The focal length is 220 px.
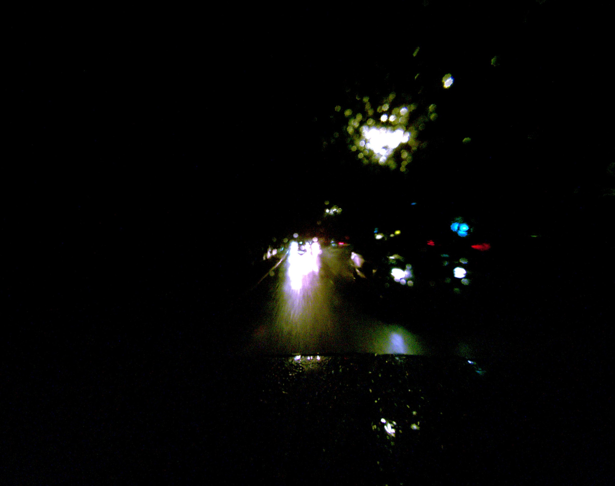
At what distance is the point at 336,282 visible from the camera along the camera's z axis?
8.71 metres

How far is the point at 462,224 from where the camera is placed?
22969 mm

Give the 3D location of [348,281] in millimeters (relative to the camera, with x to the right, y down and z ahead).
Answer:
(1606, 1458, 8770)

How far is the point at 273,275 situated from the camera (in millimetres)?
11160

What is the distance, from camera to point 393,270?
5.63 m

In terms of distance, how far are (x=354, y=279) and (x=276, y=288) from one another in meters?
3.29

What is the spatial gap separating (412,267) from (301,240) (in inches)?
1067

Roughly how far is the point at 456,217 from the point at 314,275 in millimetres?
20539

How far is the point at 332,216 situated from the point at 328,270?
140ft

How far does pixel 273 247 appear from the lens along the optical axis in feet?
74.5

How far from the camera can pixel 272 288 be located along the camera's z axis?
25.8ft

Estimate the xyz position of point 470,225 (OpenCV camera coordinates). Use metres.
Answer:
(16.93, -2.05, 22.56)

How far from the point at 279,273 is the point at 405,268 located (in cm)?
749

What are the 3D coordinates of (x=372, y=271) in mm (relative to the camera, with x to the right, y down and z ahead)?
(1787, 723, 6088)

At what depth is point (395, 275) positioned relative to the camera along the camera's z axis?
5.72m

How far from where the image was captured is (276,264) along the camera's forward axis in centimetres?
1501

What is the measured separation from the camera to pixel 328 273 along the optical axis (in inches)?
438
